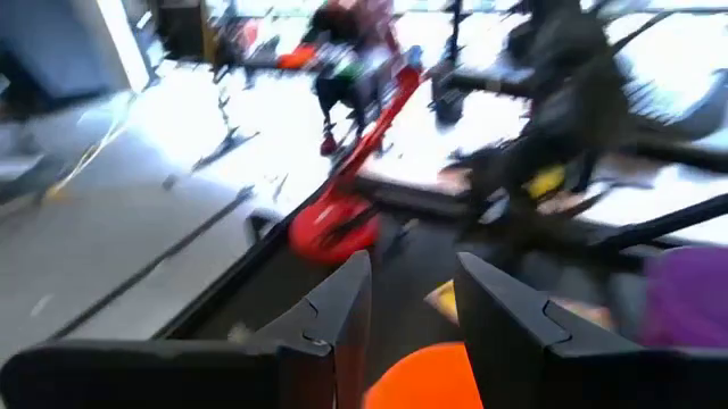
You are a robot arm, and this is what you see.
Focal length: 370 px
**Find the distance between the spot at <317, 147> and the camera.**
Roughly 302.0 cm from the viewpoint.

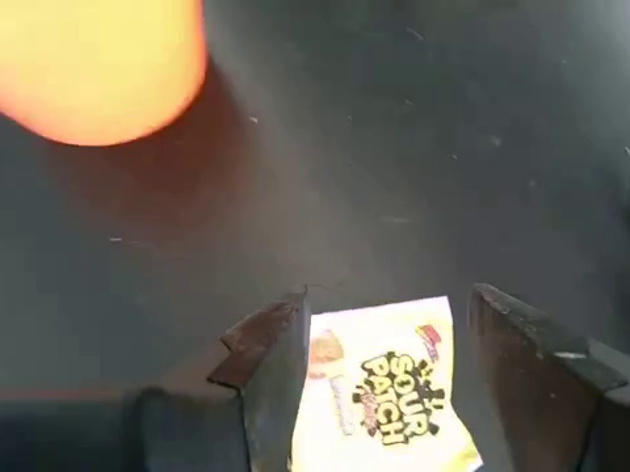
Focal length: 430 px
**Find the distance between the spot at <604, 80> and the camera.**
Roughly 24.8 cm from the viewpoint.

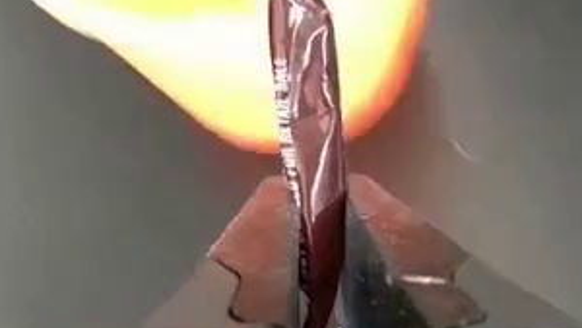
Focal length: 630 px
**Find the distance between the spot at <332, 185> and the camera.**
Roughly 9.8 cm from the viewpoint.

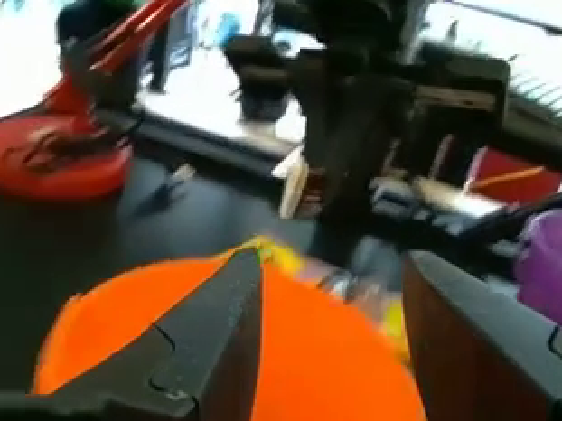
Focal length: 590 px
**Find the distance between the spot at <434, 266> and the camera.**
Roughly 9.3 cm from the viewpoint.

